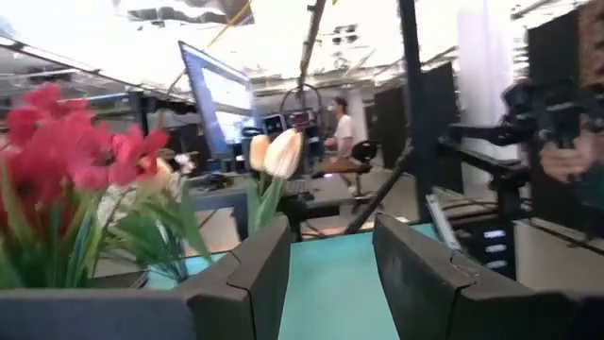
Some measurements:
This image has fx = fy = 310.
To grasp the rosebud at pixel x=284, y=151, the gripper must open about 0.031 metres.
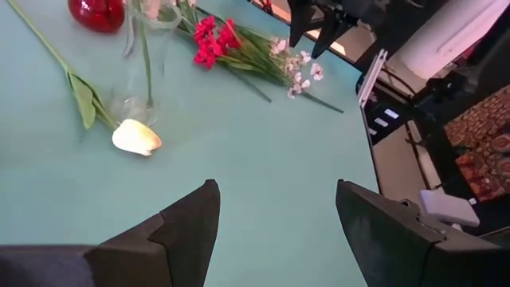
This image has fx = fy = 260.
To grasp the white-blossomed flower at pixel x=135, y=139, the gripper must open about 0.043 metres.
